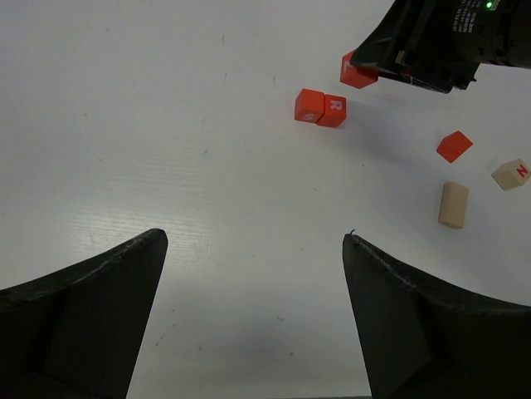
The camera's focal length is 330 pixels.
> If some code reports x(the red block at pixel [357, 76]) > x(the plain tan block at pixel [452, 214]) for this photo, which way across the image, right or left, does its x-axis run?
left
> If someone wants to set a spoon beside the red block at pixel [357, 76] on the side opposite the gripper, which side, left or right, in the camera's view should they use?
right
> After flipping this image so top swaps with bottom, is the plain tan block at pixel [452, 214] on the right or left?
right
